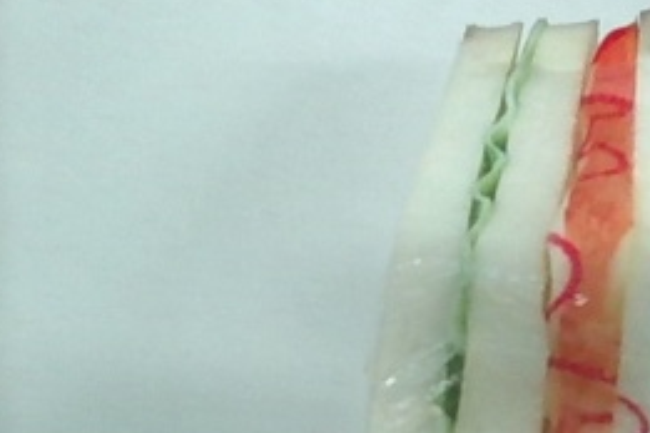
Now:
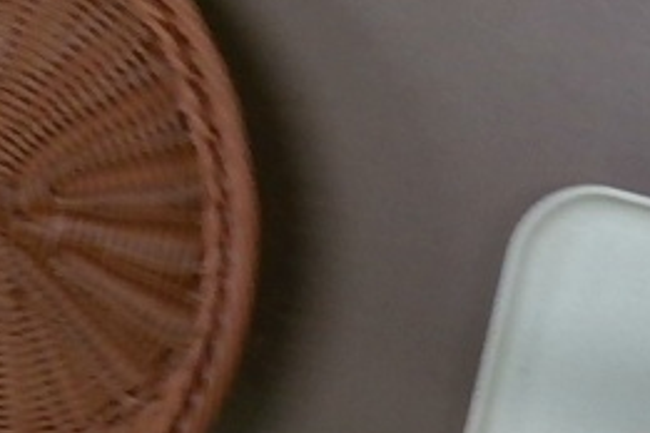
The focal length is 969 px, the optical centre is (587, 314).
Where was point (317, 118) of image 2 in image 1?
out of view
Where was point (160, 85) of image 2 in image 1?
out of view
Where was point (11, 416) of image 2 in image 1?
out of view
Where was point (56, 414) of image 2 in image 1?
out of view
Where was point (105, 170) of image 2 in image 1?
out of view
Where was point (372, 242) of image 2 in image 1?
out of view
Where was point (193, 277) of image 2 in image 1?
out of view
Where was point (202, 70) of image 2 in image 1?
out of view
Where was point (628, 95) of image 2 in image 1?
out of view
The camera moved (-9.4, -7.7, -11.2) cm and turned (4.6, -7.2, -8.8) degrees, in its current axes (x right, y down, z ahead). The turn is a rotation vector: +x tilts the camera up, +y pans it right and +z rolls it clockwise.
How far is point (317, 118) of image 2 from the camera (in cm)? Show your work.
In image 1: out of view, so can't triangulate
Estimated depth ≈ 39.5 cm
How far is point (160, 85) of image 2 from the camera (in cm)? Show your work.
In image 1: out of view, so can't triangulate
Estimated depth ≈ 38.9 cm
